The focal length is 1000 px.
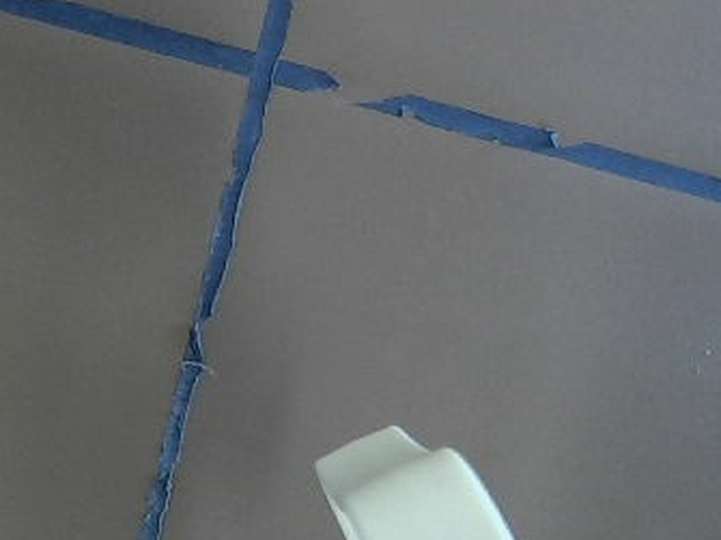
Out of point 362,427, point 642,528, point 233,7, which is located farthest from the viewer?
point 642,528

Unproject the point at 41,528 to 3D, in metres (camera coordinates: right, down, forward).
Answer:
(-0.131, 0.106, 0.396)

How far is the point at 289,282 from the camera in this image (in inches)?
16.12

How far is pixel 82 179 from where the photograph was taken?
385 mm

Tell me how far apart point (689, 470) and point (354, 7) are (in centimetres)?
25.3

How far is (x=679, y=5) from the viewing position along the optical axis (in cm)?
43.6

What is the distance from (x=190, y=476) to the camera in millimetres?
409

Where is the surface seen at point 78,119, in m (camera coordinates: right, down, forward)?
(-0.109, -0.058, 0.382)

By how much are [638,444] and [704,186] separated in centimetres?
11.6

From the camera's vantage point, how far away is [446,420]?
433 mm

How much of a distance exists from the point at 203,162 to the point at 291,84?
0.046 metres

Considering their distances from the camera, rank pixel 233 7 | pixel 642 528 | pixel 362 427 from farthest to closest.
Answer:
pixel 642 528 > pixel 362 427 > pixel 233 7

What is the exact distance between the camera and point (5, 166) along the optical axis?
377mm

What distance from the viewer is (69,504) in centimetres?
39.8

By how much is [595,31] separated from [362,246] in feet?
0.425

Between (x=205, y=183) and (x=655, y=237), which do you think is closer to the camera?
(x=205, y=183)

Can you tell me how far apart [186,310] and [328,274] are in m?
0.060

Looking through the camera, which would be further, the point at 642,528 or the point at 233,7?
the point at 642,528

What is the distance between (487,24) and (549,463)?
0.621 feet

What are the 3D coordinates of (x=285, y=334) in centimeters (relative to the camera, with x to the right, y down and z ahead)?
(-3.1, 2.7, 41.2)

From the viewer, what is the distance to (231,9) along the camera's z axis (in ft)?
1.283

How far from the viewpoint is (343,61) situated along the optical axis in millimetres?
404

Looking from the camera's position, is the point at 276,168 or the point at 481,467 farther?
the point at 481,467
